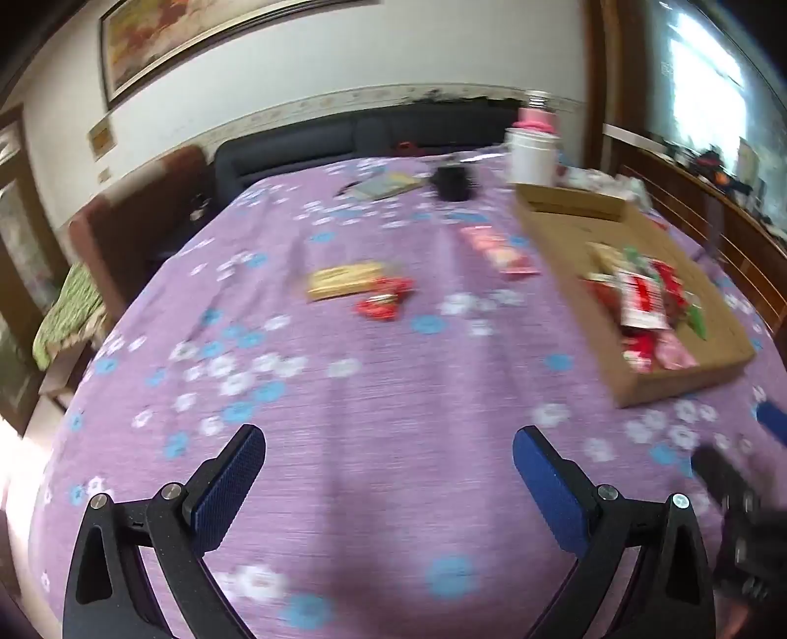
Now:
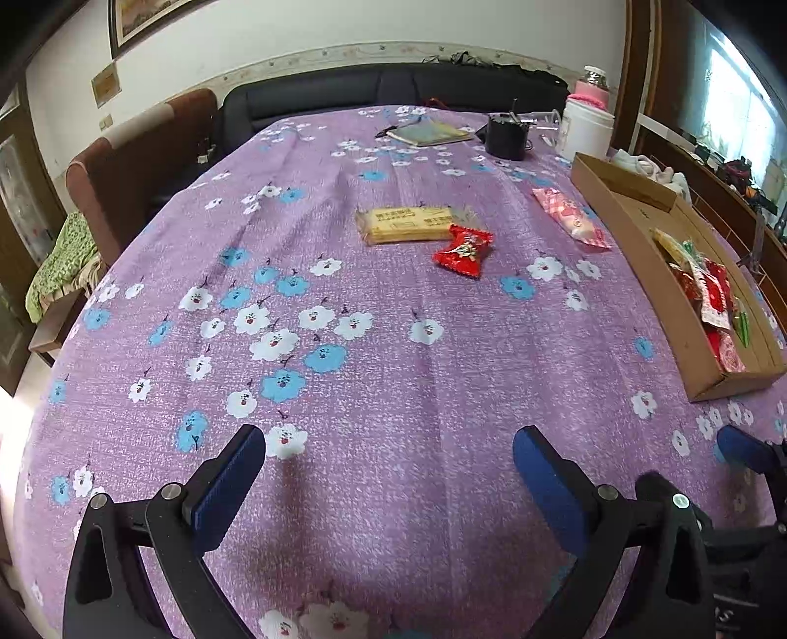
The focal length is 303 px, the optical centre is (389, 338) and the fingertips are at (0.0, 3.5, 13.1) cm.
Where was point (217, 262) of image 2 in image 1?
[199, 321]
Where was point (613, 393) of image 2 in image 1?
[508, 407]
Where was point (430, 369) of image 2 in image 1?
[342, 396]
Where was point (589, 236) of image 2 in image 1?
[511, 265]
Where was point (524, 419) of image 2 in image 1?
[417, 432]
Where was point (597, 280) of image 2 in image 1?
[513, 305]
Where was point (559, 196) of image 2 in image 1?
[485, 232]
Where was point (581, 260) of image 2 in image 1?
[499, 289]
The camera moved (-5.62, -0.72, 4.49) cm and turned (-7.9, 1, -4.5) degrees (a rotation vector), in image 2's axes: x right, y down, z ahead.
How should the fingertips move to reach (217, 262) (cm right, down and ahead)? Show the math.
Same point in image 1: (199, 321)
Lens distortion: too large to triangulate
Estimated depth ~ 20.6 cm
Right of the camera ~ -13.5 cm
Down from the camera ~ -6.1 cm
From the fingertips = (right, down, depth) - fingertips = (-13.5, -6.1, 20.6) - (0.0, 3.5, 13.1) = (-13.5, -9.6, 7.5) cm
Is that point where the fingertips would close? no
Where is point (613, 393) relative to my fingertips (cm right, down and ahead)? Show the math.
Same point in image 1: (508, 407)
Lens distortion: too large to triangulate
Estimated depth ~ 13.5 cm
Right of the camera ~ 12.7 cm
Down from the camera ~ 3.1 cm
From the fingertips = (right, down, depth) - fingertips = (12.7, 3.1, 13.5) - (0.0, 3.5, 13.1) = (12.7, -0.4, 0.4) cm
Is that point where the fingertips would close? no
